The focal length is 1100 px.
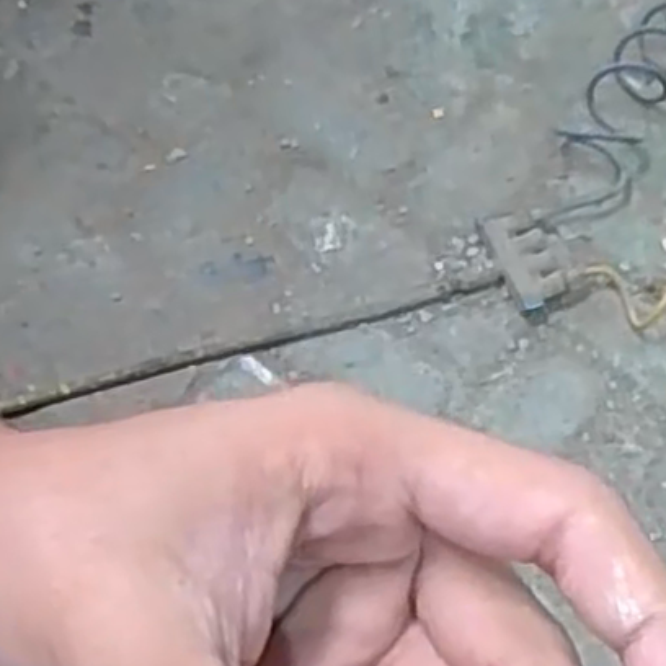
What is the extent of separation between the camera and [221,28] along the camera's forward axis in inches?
53.74

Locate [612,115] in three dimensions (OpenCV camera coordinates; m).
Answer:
(0.319, -0.248, 1.323)

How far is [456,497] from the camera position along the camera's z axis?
0.577 feet

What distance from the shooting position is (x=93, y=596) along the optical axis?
172 mm

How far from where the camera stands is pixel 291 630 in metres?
0.202

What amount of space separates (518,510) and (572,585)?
0.55 inches

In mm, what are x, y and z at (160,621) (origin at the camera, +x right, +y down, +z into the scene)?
(-27, 46, 170)

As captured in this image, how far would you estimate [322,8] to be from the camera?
1.394 m

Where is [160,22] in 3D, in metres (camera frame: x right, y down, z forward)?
(-0.217, -0.385, 1.383)

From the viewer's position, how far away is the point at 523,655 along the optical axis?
0.604 ft

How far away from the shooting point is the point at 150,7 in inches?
55.39

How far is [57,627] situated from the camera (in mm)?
172

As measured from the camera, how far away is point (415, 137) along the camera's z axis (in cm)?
134.8
